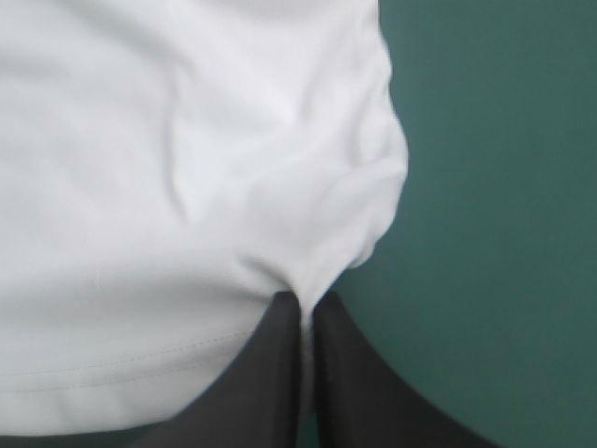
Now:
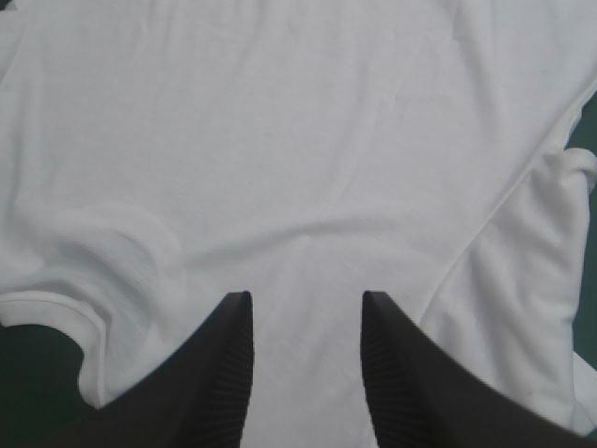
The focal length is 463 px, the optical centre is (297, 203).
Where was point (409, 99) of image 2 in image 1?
out of view
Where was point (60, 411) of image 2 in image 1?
out of view
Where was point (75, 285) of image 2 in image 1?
out of view
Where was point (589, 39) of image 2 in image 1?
out of view
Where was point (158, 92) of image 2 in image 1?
out of view
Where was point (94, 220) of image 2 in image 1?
out of view
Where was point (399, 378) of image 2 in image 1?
on the gripper
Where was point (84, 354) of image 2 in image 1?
out of view
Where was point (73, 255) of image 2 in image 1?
out of view
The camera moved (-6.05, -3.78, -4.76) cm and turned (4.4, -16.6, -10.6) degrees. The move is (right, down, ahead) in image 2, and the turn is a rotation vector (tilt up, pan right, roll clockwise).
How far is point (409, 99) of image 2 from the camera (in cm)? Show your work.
Match in image 1: out of view, so can't triangulate
Estimated depth ≈ 34.2 cm
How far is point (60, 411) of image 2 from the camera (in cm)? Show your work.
Match in image 1: out of view, so can't triangulate
Estimated depth ≈ 31.6 cm
